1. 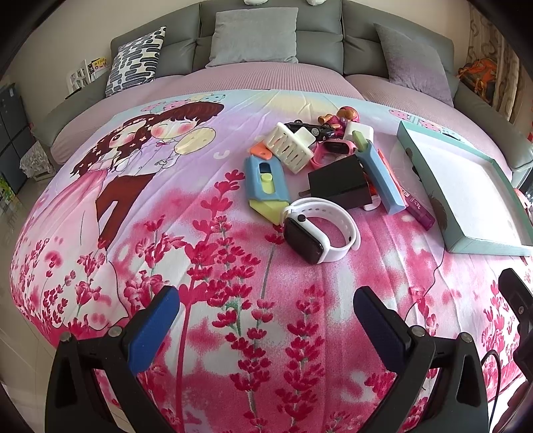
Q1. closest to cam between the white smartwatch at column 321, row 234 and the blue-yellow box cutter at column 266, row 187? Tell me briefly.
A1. The white smartwatch is the nearer one.

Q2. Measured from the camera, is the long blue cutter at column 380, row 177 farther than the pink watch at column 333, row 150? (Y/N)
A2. N

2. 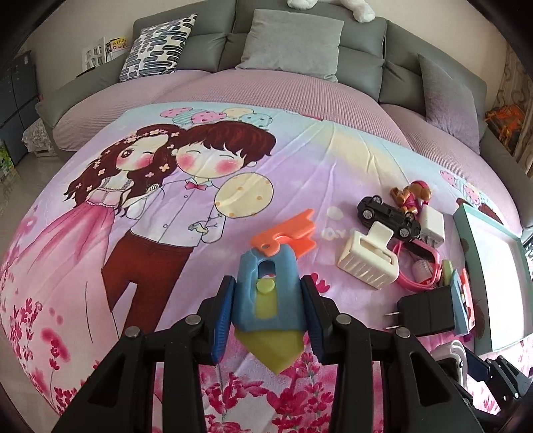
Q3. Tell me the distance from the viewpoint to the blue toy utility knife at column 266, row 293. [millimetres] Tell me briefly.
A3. It's about 110 mm away.

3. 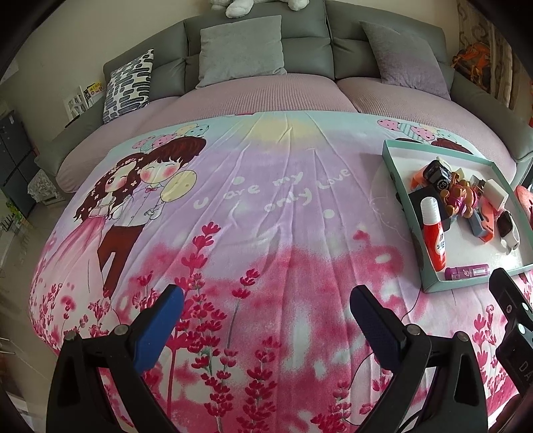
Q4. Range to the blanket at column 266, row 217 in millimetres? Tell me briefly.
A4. Maybe 236 mm.

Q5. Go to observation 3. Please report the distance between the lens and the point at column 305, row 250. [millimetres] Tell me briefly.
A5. I'd say 202 mm.

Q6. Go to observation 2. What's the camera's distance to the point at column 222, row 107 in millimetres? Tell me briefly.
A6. Approximately 352 mm.

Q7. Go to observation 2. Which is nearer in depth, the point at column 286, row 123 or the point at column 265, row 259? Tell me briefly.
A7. The point at column 265, row 259 is the nearer one.

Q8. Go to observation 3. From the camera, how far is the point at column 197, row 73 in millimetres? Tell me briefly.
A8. The point at column 197, row 73 sits about 815 mm away.

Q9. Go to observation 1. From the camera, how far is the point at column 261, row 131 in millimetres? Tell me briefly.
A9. Estimated at 272 mm.

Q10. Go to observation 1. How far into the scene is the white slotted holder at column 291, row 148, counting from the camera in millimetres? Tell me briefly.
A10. It's roughly 196 mm from the lens.

